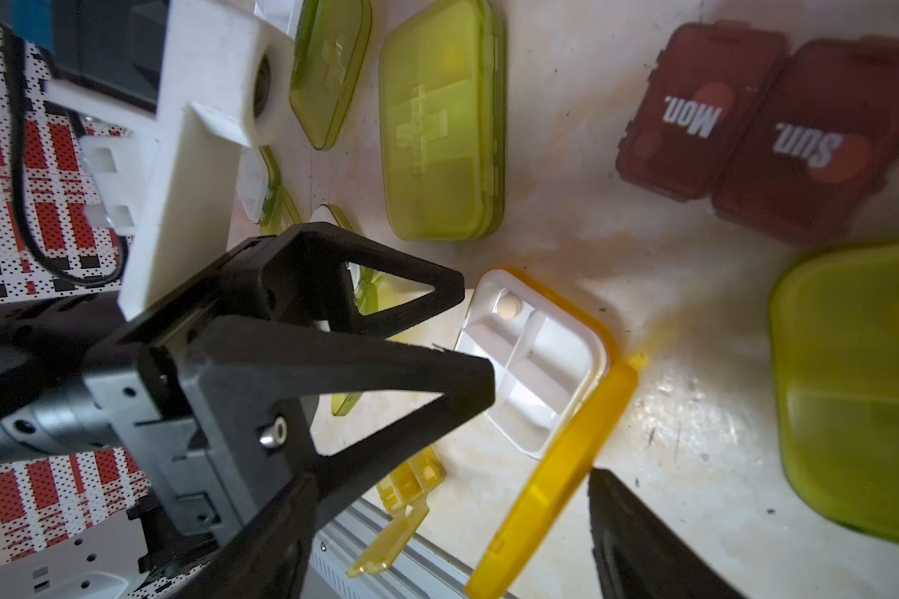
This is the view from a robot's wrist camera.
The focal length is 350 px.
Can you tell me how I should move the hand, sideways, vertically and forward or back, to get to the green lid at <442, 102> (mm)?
3 left; 94 up; 115 forward
